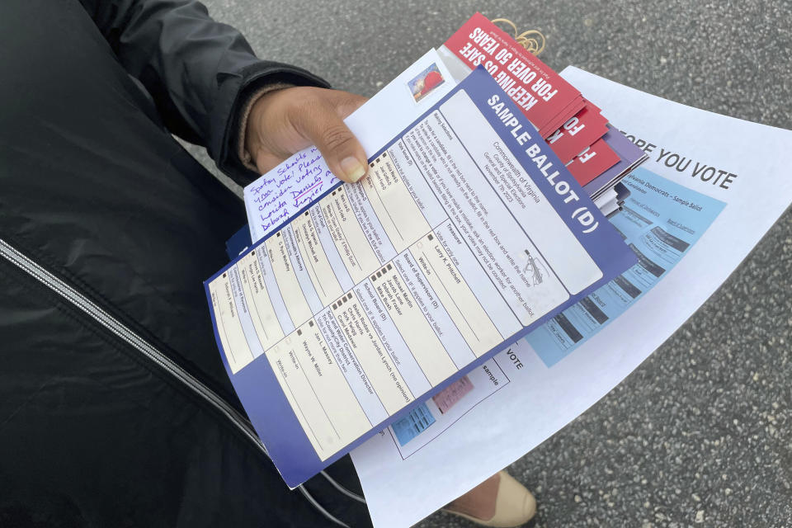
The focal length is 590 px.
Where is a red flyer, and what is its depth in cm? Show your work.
Location: (516, 73)
Edges: (460, 28), (571, 115)
Apparent size = √((571 - 460)² + (115 - 28)²) = 141 px
Actual size ≈ 9.5 cm
Distance = focal length × actual size / apparent size = 590 × 9.5 / 141 = 39.8 cm
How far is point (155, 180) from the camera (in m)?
0.458
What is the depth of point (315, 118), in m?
0.433
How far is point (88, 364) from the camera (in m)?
0.386
